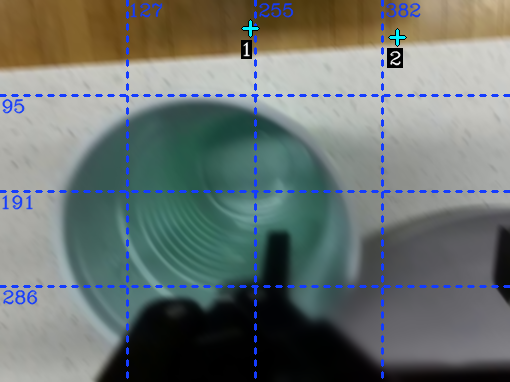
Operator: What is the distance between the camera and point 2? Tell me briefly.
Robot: Depth: 104.6 cm.
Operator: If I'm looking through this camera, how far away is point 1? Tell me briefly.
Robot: I'd say 108.3 cm.
